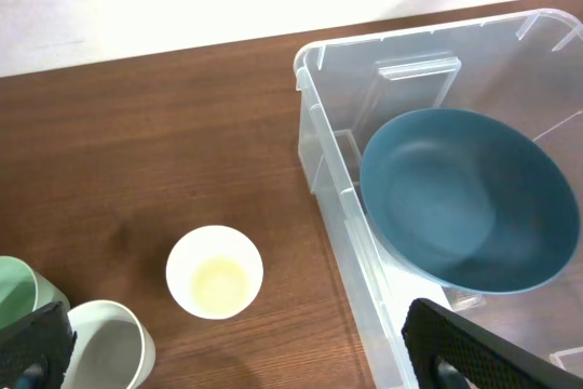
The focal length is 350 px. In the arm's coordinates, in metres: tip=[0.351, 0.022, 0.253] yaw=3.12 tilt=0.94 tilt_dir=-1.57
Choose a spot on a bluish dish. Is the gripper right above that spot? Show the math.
Bluish dish: pixel (472, 209)
Spot straight below the gripper: (250, 363)
Gap right in the image ~ 0.249 m
Gap up in the image ~ 0.155 m
Image right, in the arm's axes = (cos(yaw), sin(yaw)) = (cos(3.12), sin(3.12)) = (-1.000, 0.022)
Image up, in the arm's axes = (-sin(yaw), cos(yaw)) = (-0.022, -1.000)
Move = gap right * image right + gap up * image up = 0.249 * (-1.000, 0.022) + 0.155 * (-0.022, -1.000) = (-0.252, -0.150) m
New position = tip + move = (0.351, 0.022) + (-0.252, -0.150) = (0.099, -0.128) m
Distance to move = sqrt((-0.252)**2 + (-0.150)**2) = 0.293 m
Lined up (within 0.02 m)? 0.293 >= 0.02, so no
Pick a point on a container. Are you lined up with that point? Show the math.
Container: pixel (498, 65)
Spot straight below the gripper: (250, 363)
Gap right in the image ~ 0.276 m
Gap up in the image ~ 0.293 m
Image right, in the arm's axes = (cos(yaw), sin(yaw)) = (cos(3.12), sin(3.12)) = (-1.000, 0.022)
Image up, in the arm's axes = (-sin(yaw), cos(yaw)) = (-0.022, -1.000)
Move = gap right * image right + gap up * image up = 0.276 * (-1.000, 0.022) + 0.293 * (-0.022, -1.000) = (-0.282, -0.287) m
New position = tip + move = (0.351, 0.022) + (-0.282, -0.287) = (0.069, -0.265) m
Distance to move = sqrt((-0.282)**2 + (-0.287)**2) = 0.402 m
Lined up (within 0.02 m)? 0.402 >= 0.02, so no
